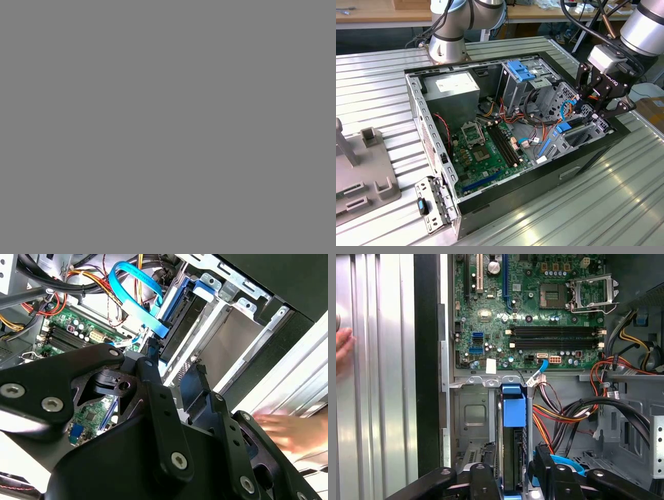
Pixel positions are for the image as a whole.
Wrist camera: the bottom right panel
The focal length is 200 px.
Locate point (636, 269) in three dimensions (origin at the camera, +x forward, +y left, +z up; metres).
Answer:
(0.267, -0.181, 0.146)

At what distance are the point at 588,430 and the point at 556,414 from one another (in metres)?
0.117

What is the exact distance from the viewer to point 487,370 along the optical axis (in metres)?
0.269

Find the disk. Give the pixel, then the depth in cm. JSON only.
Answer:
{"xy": [512, 459], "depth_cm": 19.3}

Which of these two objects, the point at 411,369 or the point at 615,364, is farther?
the point at 411,369

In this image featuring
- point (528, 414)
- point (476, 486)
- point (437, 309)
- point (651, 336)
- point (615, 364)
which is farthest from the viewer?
point (651, 336)

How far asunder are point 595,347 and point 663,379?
0.128 meters

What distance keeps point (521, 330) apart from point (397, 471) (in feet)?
1.027

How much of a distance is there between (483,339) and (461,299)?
0.074 m

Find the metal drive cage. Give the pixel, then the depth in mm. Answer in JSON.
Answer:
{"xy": [470, 413], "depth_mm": 340}

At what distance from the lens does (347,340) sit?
33.5 centimetres

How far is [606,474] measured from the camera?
10.5 cm

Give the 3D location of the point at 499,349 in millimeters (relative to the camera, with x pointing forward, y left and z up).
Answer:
(318, 0, 48)

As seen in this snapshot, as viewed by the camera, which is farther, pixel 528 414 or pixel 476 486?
pixel 528 414

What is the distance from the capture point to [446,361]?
175 millimetres

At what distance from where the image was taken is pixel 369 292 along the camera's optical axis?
1.097 ft

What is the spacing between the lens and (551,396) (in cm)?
33.9

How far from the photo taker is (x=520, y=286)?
32.5cm

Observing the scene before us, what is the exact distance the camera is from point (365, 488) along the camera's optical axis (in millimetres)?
340
